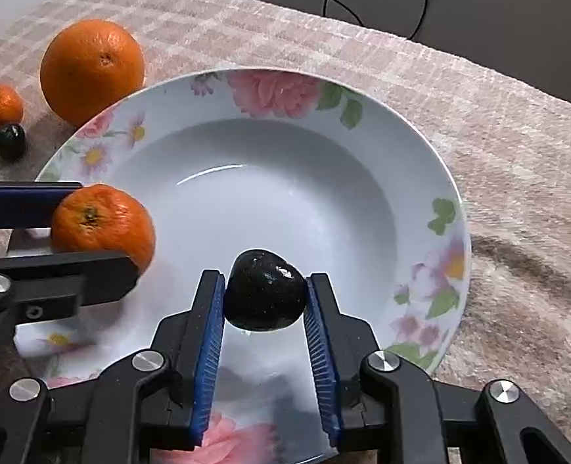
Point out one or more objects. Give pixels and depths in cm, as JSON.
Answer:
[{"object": "dark fruit", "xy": [264, 298], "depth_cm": 11.7}]

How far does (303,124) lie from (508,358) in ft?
0.453

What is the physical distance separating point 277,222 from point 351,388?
0.345 ft

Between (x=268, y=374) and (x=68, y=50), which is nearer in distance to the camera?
(x=268, y=374)

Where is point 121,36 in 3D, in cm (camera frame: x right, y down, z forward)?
(-8.8, -10.4, 18.7)

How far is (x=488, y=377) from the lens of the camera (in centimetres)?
13.6

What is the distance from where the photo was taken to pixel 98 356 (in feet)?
0.418

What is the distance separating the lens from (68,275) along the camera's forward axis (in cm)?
10.5

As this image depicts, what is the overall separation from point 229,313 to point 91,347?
5.5 cm

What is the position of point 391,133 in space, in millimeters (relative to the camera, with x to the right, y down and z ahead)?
(46, -42, 167)

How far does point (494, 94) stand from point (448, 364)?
17.6cm

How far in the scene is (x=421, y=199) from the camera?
0.151m

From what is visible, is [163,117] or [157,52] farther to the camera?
[157,52]

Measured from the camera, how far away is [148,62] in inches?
10.09

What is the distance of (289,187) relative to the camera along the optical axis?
18.3cm

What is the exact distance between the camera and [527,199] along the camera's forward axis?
7.14 inches

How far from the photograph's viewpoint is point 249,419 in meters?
0.114
